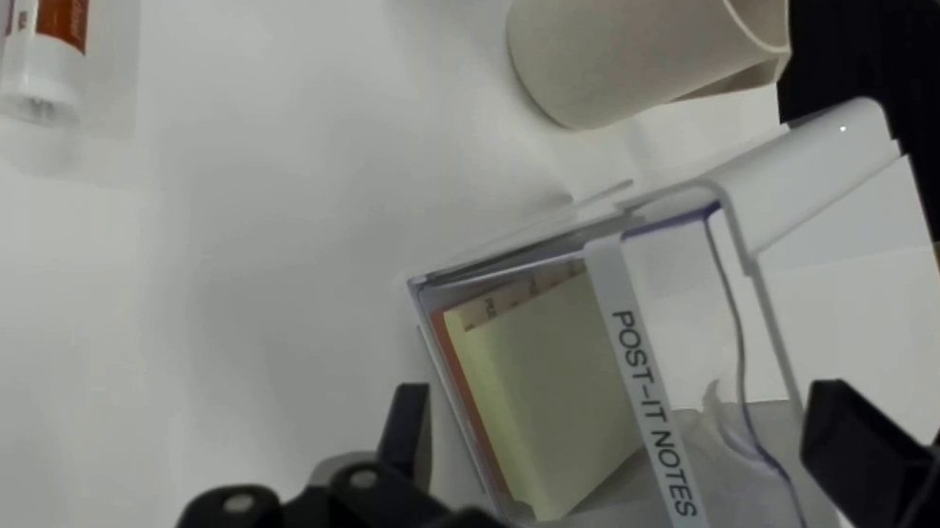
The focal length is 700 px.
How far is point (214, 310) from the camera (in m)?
0.22
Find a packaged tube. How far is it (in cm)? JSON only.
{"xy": [49, 10], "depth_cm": 18.0}
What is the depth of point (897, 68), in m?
2.80
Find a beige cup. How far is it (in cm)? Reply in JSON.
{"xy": [636, 37], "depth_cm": 27.3}
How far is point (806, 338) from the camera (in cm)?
17.1
